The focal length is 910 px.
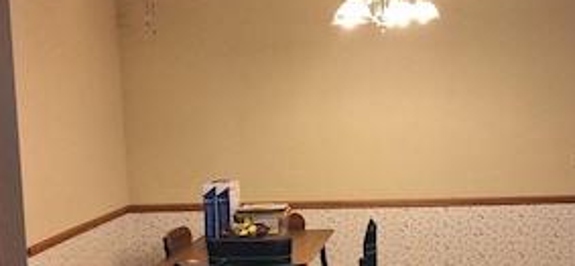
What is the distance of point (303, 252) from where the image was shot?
421 cm

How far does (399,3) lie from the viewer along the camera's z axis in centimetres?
420

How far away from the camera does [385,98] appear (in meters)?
5.67

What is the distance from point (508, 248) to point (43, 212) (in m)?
2.77

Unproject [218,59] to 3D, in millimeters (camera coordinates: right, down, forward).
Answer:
(-426, -456, 5800)

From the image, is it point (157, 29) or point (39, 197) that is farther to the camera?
point (157, 29)

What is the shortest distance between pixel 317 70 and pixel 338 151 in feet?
1.72

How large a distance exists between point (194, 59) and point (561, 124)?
2330 mm

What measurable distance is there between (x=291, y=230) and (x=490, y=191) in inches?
56.2

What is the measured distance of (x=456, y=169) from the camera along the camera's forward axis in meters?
5.62

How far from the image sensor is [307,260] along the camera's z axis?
159 inches

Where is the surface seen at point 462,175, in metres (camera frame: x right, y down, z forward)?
(1.09, 0.27, 5.61)

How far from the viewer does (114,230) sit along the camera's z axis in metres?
5.67

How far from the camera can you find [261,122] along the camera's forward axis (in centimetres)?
580

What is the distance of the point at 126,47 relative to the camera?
5872mm

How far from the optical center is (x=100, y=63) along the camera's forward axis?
556 centimetres

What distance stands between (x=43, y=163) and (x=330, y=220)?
73.9 inches

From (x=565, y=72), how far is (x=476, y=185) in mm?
888

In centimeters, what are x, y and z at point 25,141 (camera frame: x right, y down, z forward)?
(-125, 4, 449)

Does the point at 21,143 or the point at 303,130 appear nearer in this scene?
the point at 21,143

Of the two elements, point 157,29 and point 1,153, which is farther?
point 157,29
